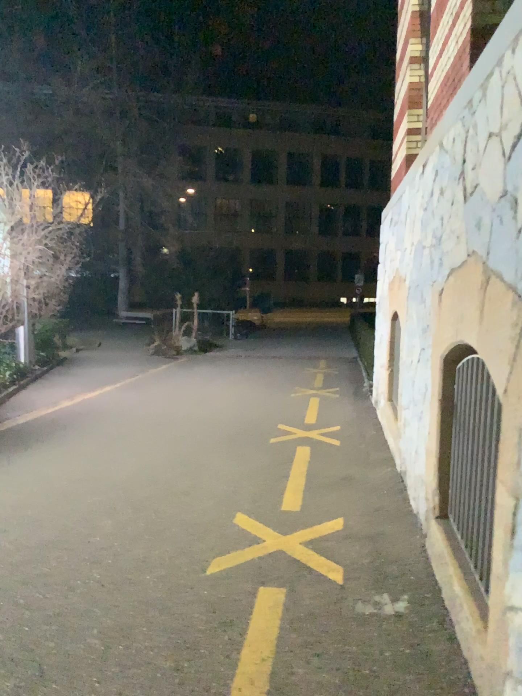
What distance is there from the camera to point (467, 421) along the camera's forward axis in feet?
8.97

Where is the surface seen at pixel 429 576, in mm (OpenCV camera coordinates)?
(985, 1370, 3340)

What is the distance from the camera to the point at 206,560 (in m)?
3.54

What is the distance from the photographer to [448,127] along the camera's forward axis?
3246 millimetres

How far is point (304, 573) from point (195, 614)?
72 cm

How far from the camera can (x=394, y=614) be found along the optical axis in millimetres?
2916

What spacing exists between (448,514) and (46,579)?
2298 millimetres

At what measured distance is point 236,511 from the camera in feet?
14.3

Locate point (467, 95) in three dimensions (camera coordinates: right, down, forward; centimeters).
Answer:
(90, -106, 250)

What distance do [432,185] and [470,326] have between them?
1.48 metres

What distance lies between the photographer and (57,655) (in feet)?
8.53

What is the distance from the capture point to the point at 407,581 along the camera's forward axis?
3.26 meters

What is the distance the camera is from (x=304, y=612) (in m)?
2.94

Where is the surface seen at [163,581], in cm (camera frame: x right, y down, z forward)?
(-55, 137, 326)

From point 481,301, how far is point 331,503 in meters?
2.49

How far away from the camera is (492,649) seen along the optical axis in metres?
1.93
